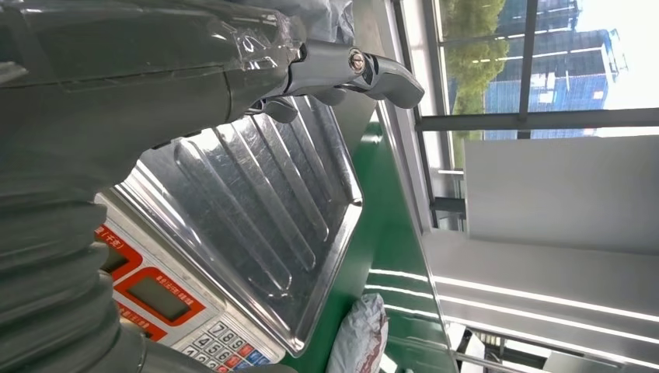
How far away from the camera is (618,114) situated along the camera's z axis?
230.3 centimetres

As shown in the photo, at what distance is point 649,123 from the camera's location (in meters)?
2.245

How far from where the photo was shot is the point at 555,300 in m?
2.693

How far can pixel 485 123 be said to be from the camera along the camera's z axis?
8.937 ft

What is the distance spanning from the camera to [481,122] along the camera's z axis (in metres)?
2.737
